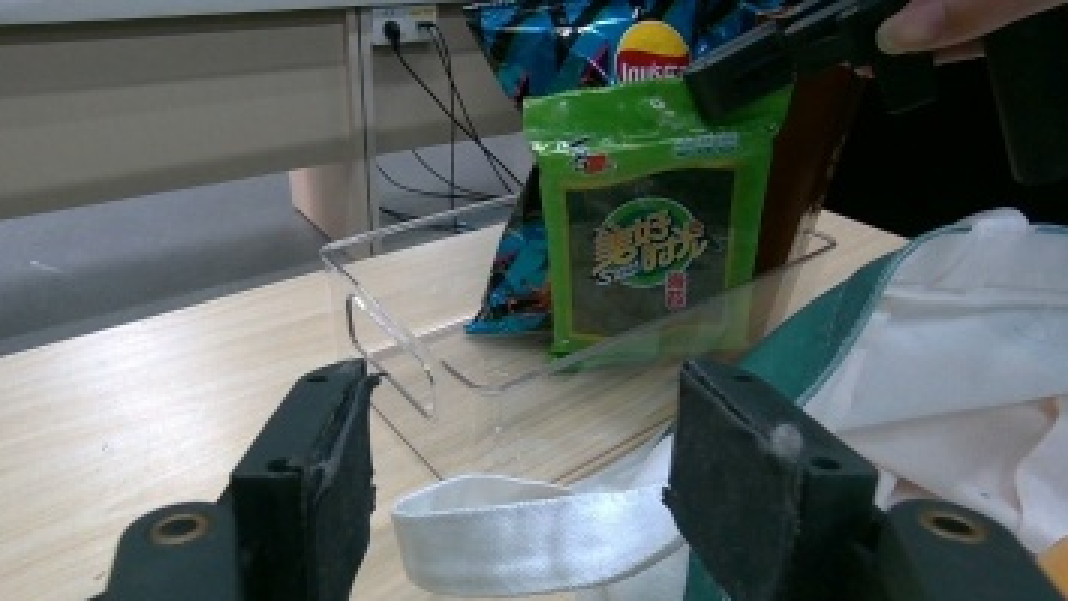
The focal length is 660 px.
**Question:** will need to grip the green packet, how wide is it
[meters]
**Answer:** 0.105m

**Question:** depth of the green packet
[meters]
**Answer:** 0.313m

